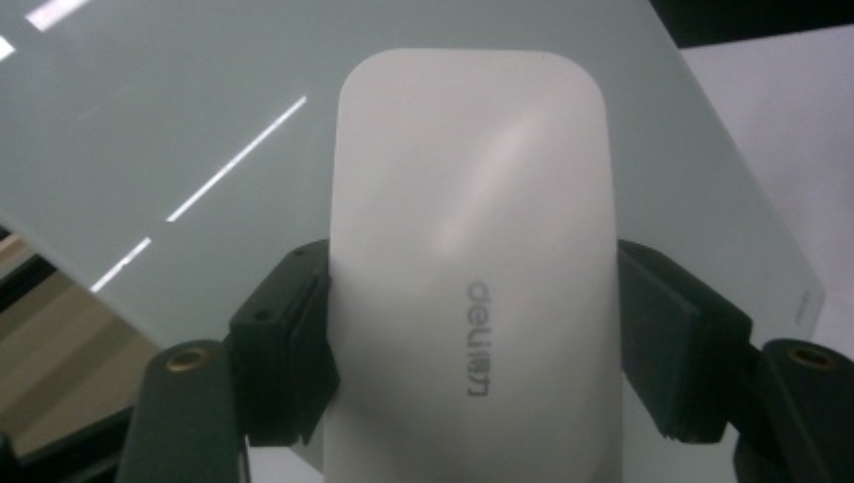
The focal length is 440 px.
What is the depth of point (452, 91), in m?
0.09
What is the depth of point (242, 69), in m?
0.11
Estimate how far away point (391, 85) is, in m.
0.10
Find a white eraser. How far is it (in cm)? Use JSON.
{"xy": [476, 306], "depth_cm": 8.6}
